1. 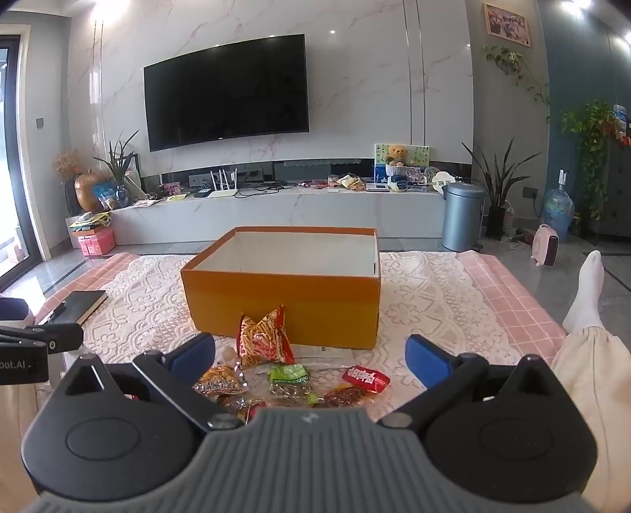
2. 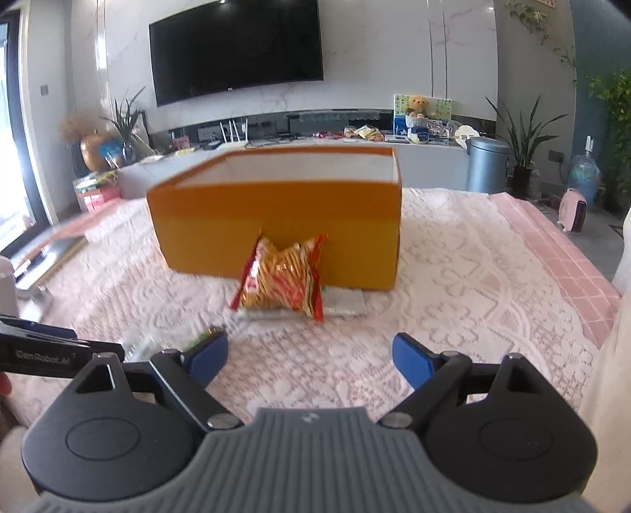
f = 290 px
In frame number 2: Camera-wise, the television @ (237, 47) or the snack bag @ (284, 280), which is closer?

the snack bag

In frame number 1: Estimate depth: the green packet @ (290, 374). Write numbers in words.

three hundred fifty-one millimetres

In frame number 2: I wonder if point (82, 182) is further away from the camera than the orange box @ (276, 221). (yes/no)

yes

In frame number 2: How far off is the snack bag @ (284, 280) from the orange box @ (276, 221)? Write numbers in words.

sixty-five millimetres

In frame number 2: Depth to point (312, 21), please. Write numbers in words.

one thousand two hundred ninety-eight millimetres

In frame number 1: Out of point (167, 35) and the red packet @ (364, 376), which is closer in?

the red packet @ (364, 376)

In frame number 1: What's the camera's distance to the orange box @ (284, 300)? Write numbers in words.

three hundred ninety-five millimetres

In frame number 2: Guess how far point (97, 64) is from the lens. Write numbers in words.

one thousand five hundred twelve millimetres

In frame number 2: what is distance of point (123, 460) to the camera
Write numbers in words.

thirty-eight millimetres

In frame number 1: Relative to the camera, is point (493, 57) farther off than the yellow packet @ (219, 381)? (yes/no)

yes

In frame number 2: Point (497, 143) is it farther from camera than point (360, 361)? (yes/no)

yes

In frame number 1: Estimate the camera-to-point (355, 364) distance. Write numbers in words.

three hundred ninety-four millimetres

